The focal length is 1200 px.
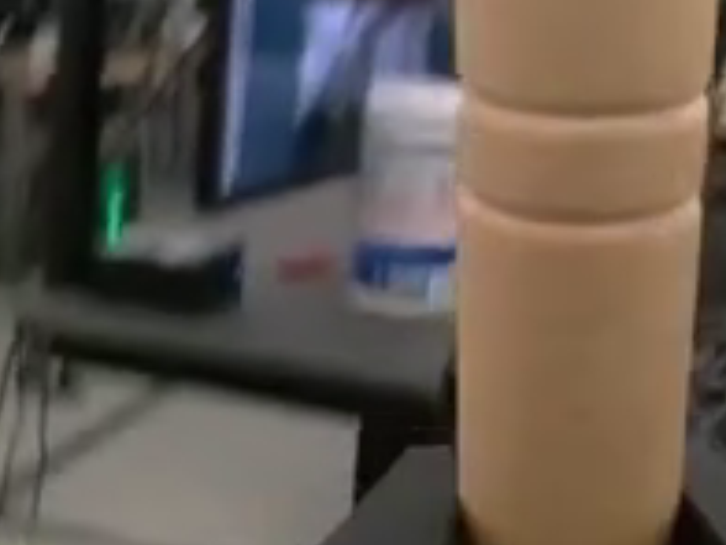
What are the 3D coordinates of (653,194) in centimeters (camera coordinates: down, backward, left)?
(-0.5, -7.5, -1.8)

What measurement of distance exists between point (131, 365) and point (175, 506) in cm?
202.3

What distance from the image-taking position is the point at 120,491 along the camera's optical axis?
3039 millimetres

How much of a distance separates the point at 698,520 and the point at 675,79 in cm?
3.3

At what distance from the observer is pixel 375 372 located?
3.261 feet

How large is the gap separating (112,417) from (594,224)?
353.0 centimetres

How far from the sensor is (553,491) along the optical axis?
0.265 ft

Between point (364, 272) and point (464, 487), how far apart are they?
1.064m

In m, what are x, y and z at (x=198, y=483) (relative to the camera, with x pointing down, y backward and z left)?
(0.545, -3.123, 0.421)

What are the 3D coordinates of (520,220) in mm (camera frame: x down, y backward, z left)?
(-3, -76, -10)

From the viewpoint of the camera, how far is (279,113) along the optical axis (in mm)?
1013

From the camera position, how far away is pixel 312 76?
106.4cm

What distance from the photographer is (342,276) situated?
4.099 feet

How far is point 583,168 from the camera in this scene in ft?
0.240

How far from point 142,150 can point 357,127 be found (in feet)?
0.677

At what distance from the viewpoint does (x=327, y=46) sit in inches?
42.58

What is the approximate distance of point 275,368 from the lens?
1.009 meters
